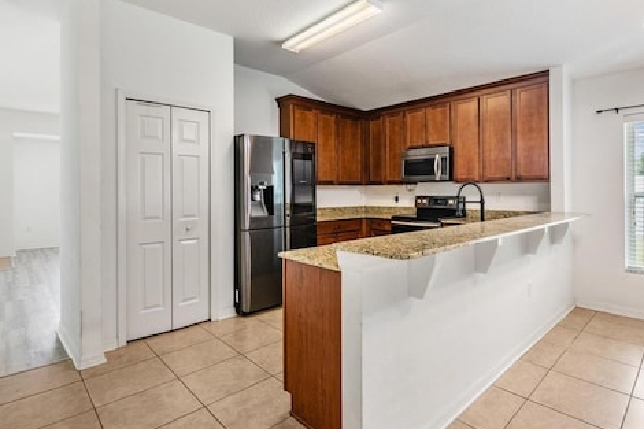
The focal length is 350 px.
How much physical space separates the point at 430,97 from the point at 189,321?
3910mm

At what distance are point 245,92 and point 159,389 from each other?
134 inches

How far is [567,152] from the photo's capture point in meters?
3.47

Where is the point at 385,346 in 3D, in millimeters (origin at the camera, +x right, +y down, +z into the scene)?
(313, 608, 1669)

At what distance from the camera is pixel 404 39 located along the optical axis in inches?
139

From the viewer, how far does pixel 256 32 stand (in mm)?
3520

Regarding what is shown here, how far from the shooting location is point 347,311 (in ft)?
5.30

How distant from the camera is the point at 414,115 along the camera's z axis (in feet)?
15.8

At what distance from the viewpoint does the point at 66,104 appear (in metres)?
3.34

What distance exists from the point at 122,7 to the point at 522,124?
13.3ft

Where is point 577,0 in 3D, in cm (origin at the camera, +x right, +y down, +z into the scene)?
(207, -173, 246)

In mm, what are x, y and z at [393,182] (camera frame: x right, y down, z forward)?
(1130, -496, 5220)

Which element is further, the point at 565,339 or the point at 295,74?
the point at 295,74

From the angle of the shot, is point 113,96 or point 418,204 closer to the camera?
point 113,96

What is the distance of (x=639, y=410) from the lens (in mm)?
1953

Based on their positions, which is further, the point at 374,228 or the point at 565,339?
the point at 374,228

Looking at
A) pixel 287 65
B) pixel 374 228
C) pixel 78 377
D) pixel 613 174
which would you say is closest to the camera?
pixel 78 377

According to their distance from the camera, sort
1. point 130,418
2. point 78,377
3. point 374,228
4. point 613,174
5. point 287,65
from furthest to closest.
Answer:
point 374,228
point 287,65
point 613,174
point 78,377
point 130,418

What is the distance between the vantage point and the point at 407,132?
16.1ft

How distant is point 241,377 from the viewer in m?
2.62

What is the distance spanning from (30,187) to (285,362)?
29.1 feet

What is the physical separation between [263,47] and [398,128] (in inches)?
86.6

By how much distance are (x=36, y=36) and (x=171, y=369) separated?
145 inches
